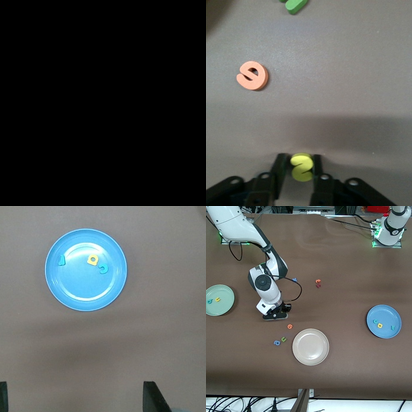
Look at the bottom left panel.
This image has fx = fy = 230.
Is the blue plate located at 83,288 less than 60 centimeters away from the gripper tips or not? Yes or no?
yes
